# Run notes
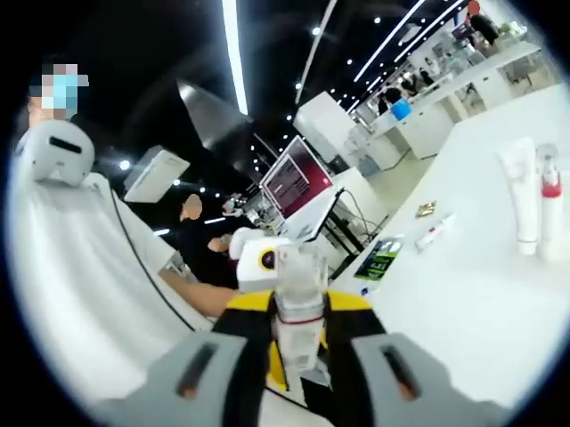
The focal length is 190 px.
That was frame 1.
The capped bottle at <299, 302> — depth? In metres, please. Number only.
0.096
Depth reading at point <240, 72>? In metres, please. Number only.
1.722
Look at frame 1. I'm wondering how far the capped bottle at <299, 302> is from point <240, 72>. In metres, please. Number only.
2.438
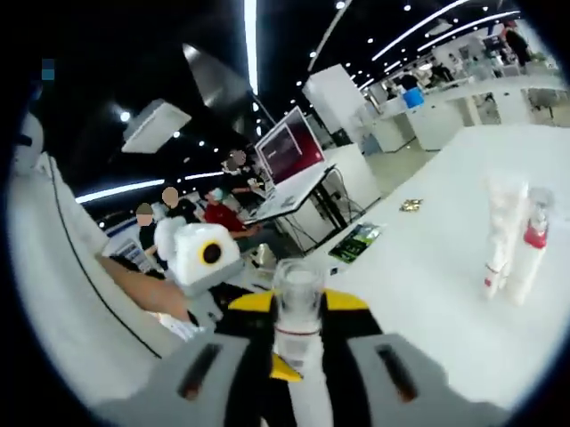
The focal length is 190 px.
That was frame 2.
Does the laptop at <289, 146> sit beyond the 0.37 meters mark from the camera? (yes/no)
Yes
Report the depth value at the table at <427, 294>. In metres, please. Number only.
0.236
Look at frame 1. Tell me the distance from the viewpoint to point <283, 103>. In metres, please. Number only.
4.060
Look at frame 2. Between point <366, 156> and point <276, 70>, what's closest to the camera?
point <276, 70>
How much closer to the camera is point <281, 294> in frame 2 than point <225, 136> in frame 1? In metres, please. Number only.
0.566
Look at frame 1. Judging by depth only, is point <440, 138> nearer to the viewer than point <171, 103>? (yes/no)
No
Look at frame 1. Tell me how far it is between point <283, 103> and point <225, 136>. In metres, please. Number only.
4.094
